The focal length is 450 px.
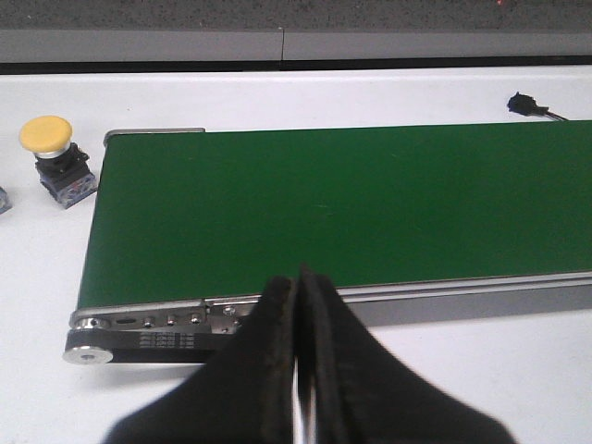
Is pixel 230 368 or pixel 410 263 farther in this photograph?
pixel 410 263

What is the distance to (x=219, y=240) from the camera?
1.033 feet

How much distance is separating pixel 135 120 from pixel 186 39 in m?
0.107

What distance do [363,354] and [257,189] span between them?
0.272 m

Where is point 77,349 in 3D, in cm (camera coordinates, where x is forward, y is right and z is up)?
(26.1, -12.5, -8.4)

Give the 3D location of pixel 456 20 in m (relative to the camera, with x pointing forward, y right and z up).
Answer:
(0.512, 0.179, 0.202)

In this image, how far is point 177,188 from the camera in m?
0.339

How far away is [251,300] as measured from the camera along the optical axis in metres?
0.291

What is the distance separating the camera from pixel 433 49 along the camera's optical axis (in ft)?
1.811

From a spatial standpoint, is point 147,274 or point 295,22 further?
point 295,22

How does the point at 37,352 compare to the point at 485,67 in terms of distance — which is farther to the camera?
the point at 485,67

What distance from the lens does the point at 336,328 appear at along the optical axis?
87 millimetres

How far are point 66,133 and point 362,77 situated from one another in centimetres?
33.3

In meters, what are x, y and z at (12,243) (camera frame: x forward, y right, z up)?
(0.376, -0.234, -0.035)

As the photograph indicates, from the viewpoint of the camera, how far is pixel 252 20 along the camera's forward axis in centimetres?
48.3

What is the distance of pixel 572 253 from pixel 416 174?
0.403 ft

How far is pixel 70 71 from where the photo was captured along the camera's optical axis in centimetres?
51.0

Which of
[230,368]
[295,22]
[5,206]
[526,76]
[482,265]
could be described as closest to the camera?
[230,368]

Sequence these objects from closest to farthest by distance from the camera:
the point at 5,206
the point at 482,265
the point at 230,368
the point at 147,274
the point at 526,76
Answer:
1. the point at 230,368
2. the point at 147,274
3. the point at 482,265
4. the point at 5,206
5. the point at 526,76

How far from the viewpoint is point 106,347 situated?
0.267 metres

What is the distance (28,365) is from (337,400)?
0.330 metres

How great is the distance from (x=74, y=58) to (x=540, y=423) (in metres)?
0.553

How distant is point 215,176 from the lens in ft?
1.145
